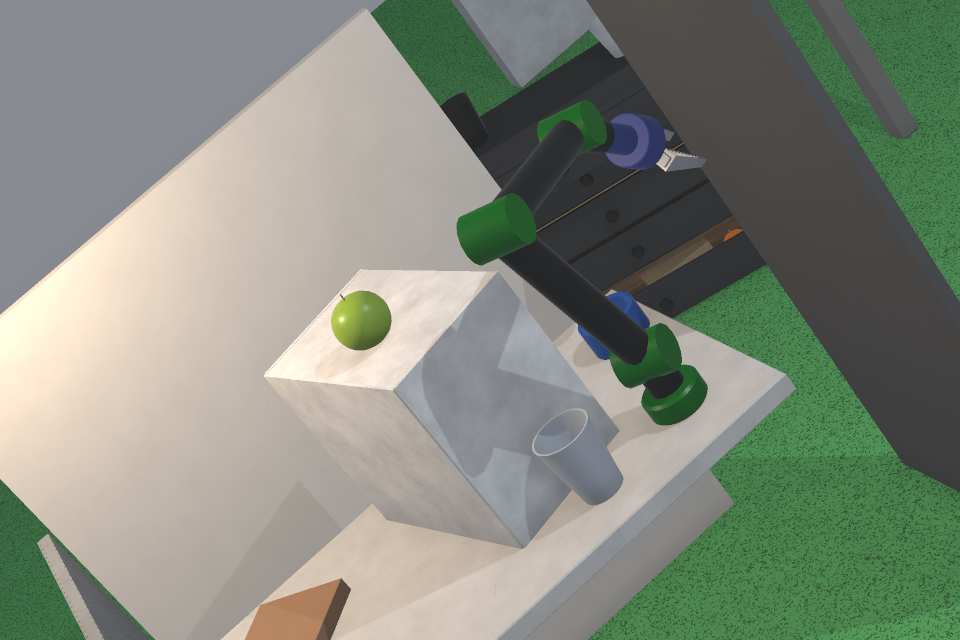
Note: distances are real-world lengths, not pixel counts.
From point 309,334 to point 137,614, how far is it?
645 mm

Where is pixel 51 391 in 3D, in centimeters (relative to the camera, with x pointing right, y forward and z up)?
(-64.8, 295.0, -10.8)

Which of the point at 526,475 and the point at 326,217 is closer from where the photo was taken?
the point at 526,475

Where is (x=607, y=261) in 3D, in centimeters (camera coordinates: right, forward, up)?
(26.8, 410.1, 12.3)

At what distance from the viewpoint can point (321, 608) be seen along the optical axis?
2696mm

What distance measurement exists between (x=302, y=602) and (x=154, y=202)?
655 millimetres

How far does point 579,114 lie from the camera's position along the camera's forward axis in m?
2.630

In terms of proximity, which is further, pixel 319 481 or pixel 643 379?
pixel 319 481

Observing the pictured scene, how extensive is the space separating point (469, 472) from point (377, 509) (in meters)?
0.408

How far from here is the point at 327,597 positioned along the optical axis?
2710 millimetres

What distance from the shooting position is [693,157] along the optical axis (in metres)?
2.865

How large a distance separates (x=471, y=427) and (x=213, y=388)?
68.1cm

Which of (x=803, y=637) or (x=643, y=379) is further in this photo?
(x=803, y=637)

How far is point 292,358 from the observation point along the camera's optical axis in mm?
2699

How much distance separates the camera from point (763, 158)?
2.723 metres

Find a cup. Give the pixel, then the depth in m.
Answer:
(578, 456), 2.479 m

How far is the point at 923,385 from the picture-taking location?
287.2cm

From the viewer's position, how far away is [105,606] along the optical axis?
2.654m
